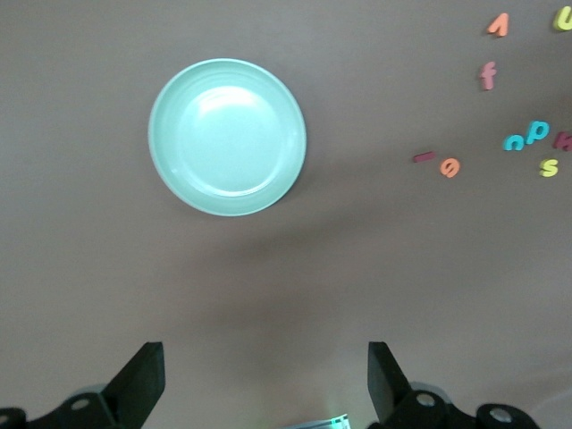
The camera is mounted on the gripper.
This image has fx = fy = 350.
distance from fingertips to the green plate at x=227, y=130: 13.7 inches
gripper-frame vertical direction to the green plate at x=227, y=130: up
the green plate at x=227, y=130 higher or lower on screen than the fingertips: higher
